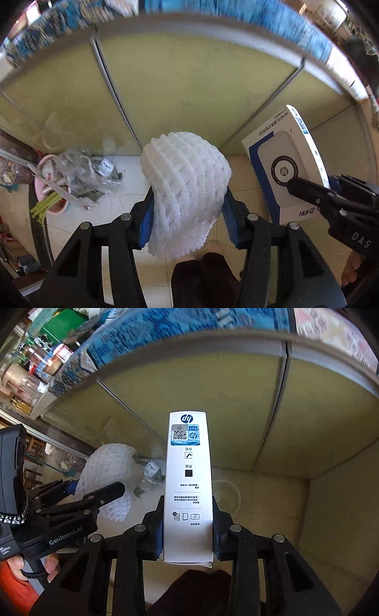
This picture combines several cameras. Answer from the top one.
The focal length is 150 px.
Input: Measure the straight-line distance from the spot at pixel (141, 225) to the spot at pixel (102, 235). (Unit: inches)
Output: roughly 1.0 in
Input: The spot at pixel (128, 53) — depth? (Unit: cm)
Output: The depth is 16.1 cm.
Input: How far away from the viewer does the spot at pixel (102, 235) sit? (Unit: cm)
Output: Maybe 6.1 cm.
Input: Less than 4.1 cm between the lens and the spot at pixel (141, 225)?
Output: No.
